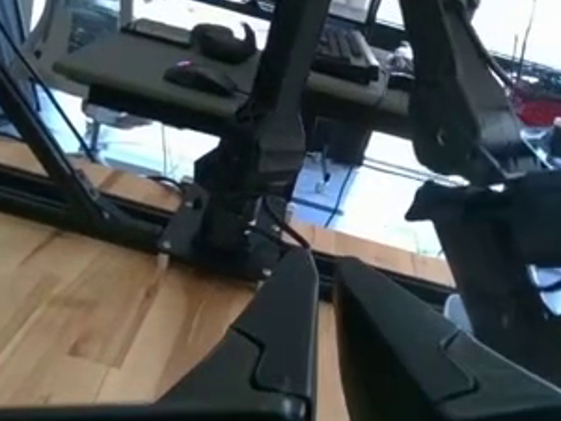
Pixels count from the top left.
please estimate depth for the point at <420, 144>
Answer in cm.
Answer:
Around 44.3 centimeters
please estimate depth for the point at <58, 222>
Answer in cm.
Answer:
Around 64.9 centimeters
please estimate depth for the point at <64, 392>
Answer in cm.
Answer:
Around 44.6 centimeters
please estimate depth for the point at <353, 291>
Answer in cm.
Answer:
Around 8.7 centimeters
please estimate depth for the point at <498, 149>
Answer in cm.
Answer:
Around 42.1 centimeters
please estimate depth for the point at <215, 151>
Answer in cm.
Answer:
Around 62.3 centimeters
